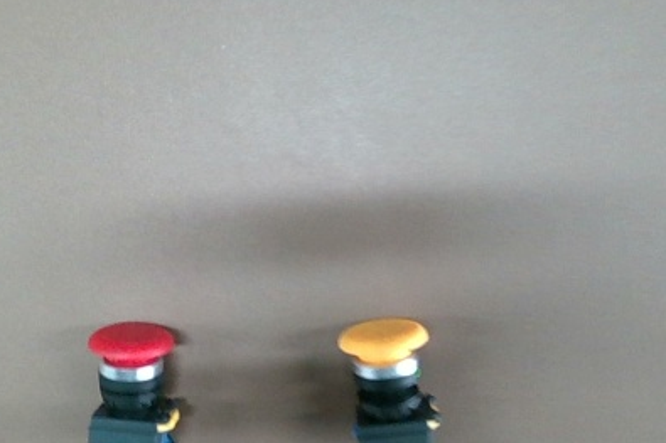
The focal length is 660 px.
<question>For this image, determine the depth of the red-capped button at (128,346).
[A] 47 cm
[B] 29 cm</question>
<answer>[B]</answer>
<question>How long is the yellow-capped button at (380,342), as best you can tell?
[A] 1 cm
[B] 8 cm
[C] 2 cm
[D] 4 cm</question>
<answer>[D]</answer>
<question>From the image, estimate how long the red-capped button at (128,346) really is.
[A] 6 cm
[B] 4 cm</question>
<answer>[B]</answer>
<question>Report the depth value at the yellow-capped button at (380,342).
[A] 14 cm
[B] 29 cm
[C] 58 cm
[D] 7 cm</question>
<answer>[B]</answer>
